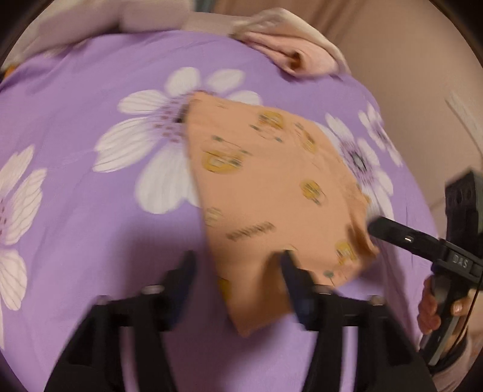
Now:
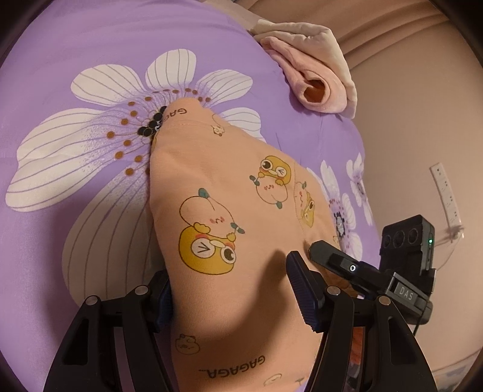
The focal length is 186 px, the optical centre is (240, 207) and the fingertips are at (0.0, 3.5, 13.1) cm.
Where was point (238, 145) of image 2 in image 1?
[238, 110]
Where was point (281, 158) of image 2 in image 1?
[273, 111]
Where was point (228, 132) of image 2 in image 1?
[230, 105]
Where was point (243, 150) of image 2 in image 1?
[242, 112]
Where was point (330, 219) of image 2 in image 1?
[334, 150]
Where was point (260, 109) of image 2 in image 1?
[256, 89]
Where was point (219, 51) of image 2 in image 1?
[211, 59]
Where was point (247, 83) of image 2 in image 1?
[239, 74]
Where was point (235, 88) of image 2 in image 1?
[231, 80]
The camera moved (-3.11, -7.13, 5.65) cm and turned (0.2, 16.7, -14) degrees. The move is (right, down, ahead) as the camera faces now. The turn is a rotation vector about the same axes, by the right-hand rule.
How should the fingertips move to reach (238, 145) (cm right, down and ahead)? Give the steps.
Same point in image 1: (238, 110)
Lens distortion: too large to triangulate
Estimated depth ≈ 13.8 cm
Right of the camera ≈ -0.2 cm
Down from the camera ≈ -4.8 cm
Offset = (right, down, depth) - fingertips = (-0.2, -4.8, 13.8) - (0.0, 3.5, 13.1) = (-0.2, -8.3, 0.7) cm
If I closed now, would that point be between the fingertips? no
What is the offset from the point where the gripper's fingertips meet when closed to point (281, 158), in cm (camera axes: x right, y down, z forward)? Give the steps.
Same point in image 1: (273, 111)
Lens distortion: too large to triangulate
Estimated depth ≈ 16.6 cm
Right of the camera = (x - centre x) * depth / focal length = (281 - 240) * 16.6 / 186 = 3.7 cm
Down from the camera = (y - centre y) * depth / focal length = (158 - 207) * 16.6 / 186 = -4.4 cm
Offset = (right, down, depth) - fingertips = (3.7, -4.4, 16.6) - (0.0, 3.5, 13.1) = (3.7, -7.9, 3.5) cm
If I closed now, would that point be between the fingertips? no
